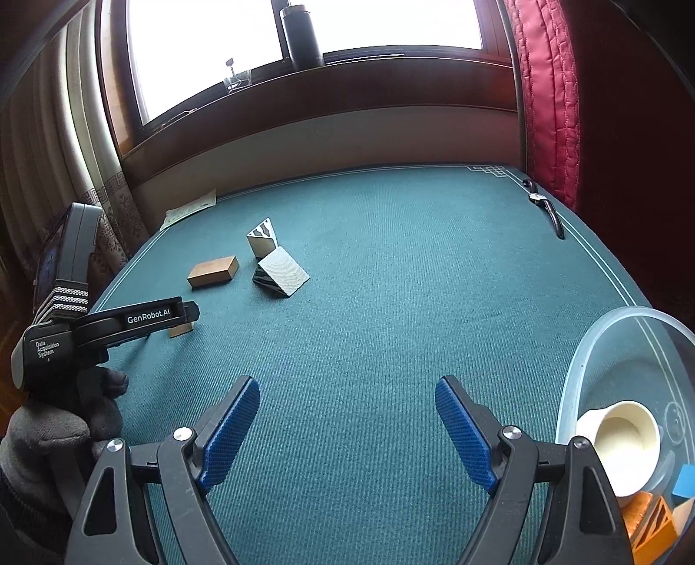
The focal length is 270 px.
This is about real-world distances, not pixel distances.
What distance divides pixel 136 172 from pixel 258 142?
1.361 ft

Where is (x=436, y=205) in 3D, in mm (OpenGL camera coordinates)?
(114, 130, -320)

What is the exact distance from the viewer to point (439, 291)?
0.208 m

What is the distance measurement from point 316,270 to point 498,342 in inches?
6.81

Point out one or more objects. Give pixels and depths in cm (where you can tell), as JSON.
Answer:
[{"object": "clear plastic bowl", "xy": [608, 335]}, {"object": "cream cup", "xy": [623, 439]}, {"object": "wristwatch", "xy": [547, 209], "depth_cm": 25.7}, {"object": "brown block", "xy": [213, 270], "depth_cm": 26.6}, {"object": "cube", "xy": [180, 330]}]

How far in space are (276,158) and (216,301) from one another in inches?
16.30

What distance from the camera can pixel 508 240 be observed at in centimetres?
24.5

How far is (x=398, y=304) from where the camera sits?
0.206 metres

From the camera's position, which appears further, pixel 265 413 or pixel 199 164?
pixel 199 164

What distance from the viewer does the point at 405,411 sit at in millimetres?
144

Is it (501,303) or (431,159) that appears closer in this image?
(501,303)

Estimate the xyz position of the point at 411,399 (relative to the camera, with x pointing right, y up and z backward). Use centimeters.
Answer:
(3.7, -5.6, -14.9)

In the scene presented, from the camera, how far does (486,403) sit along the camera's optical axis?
13.6 centimetres

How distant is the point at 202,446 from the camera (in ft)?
0.213

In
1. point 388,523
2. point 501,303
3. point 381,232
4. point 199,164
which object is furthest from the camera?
point 199,164

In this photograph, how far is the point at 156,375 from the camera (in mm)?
189

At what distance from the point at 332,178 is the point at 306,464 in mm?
460

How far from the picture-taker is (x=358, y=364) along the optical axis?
0.173 metres
